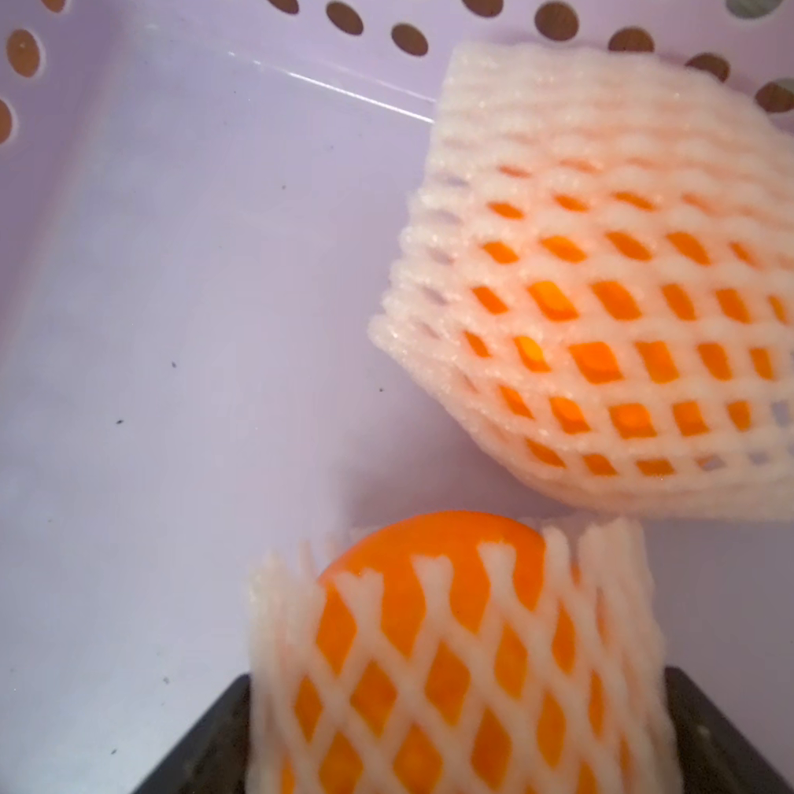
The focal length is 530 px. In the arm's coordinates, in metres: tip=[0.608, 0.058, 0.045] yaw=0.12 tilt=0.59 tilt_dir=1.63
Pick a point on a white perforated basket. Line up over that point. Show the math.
White perforated basket: at (81, 156)
Where the gripper would land: (460, 657)
Error right in the picture ~ -0.092 m
Error up in the picture ~ 0.107 m
Picture right, in the arm's axes = (cos(yaw), sin(yaw)) = (cos(0.12), sin(0.12)) = (0.993, 0.120)
Picture up, in the arm's axes = (-sin(yaw), cos(yaw)) = (-0.120, 0.993)
Move = error right * picture right + error up * picture up = -0.092 * (0.993, 0.120) + 0.107 * (-0.120, 0.993) = (-0.104, 0.095) m
Goal = tip + move = (0.608, 0.058) + (-0.104, 0.095) = (0.504, 0.153) m
Distance to move = sqrt((-0.104)**2 + 0.095**2) = 0.141 m
Already lined up (within 0.02 m)? 0.141 >= 0.02, so no
